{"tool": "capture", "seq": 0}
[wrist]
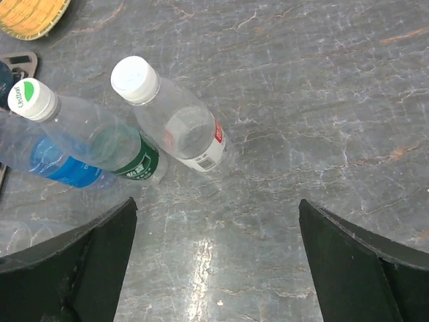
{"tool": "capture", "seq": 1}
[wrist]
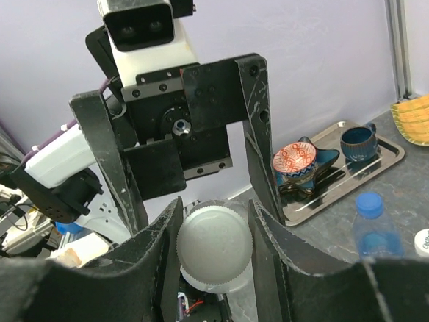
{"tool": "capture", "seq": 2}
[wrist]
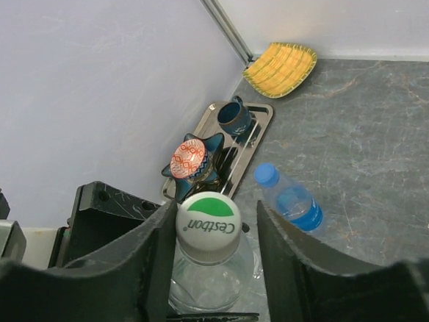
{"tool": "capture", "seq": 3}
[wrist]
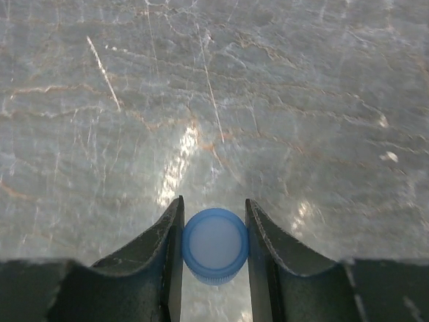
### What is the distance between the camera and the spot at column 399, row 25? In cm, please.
19.7 centimetres.

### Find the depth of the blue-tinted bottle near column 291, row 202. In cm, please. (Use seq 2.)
44.2 centimetres.

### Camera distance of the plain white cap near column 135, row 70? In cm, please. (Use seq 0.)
21.6 centimetres.

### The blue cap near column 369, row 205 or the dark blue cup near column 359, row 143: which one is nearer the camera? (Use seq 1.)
The blue cap.

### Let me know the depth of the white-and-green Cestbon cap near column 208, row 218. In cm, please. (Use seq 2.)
13.7 centimetres.

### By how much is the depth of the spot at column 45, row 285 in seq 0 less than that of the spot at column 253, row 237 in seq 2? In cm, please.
54.1 centimetres.

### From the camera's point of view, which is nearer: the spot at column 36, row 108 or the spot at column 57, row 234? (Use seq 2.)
The spot at column 57, row 234.

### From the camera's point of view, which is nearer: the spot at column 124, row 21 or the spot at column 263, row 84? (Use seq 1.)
The spot at column 124, row 21.

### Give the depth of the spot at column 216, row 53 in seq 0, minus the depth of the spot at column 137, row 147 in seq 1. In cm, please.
25.4 centimetres.

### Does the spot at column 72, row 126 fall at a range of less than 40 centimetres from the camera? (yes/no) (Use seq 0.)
Yes.

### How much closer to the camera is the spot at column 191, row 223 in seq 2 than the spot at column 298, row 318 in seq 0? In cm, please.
19.2 centimetres.

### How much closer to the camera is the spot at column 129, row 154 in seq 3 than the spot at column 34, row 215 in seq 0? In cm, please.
24.6 centimetres.

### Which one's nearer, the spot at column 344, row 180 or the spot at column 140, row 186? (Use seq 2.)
The spot at column 344, row 180.

